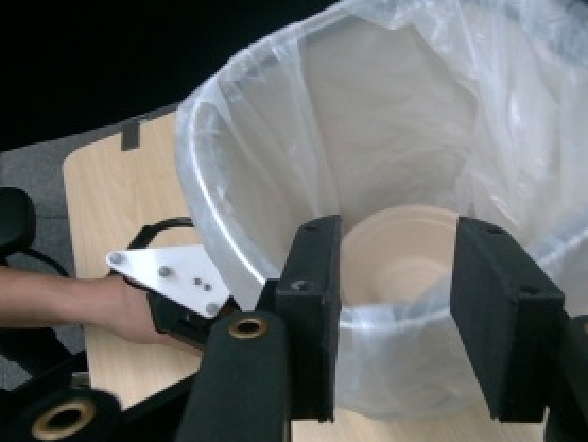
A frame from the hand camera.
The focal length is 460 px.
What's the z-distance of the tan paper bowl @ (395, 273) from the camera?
38.6 centimetres
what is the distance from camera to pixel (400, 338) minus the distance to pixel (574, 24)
-5.8 centimetres
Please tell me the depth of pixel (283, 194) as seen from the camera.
30.1 centimetres
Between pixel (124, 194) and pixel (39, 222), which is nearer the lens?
pixel (124, 194)
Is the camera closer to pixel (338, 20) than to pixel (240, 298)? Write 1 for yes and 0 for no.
0
